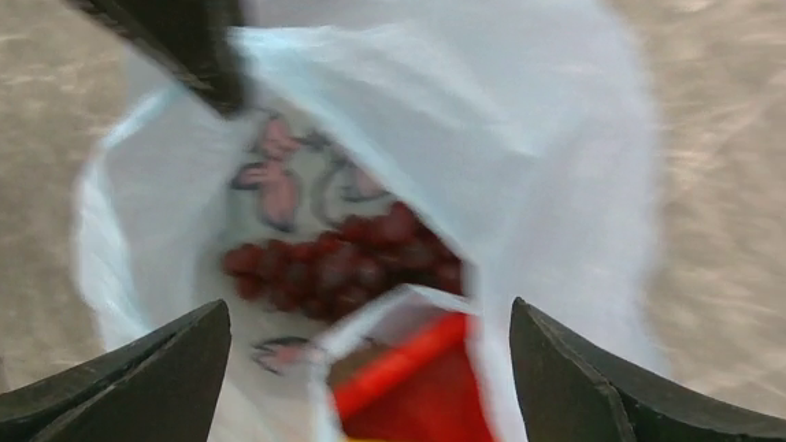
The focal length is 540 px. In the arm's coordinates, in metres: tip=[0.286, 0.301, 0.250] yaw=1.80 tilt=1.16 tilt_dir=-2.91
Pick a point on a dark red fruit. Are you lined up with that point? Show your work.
Dark red fruit: at (240, 263)
Going straight down, the gripper lands at: (376, 360)
Offset right in the picture ≈ -0.098 m
Offset up in the picture ≈ 0.070 m
Picture right, in the arm's axes = (cos(yaw), sin(yaw)) = (cos(1.80), sin(1.80)) = (-0.227, 0.974)
Picture up, in the arm's axes = (-sin(yaw), cos(yaw)) = (-0.974, -0.227)
Move = offset right * picture right + offset up * picture up = -0.098 * (-0.227, 0.974) + 0.070 * (-0.974, -0.227) = (-0.046, -0.111) m
Goal = tip + move = (0.286, 0.301) + (-0.046, -0.111) = (0.240, 0.190) m
Length of the move = sqrt((-0.046)^2 + (-0.111)^2) = 0.120 m
Lined up (within 0.02 m)? 0.120 >= 0.02, so no
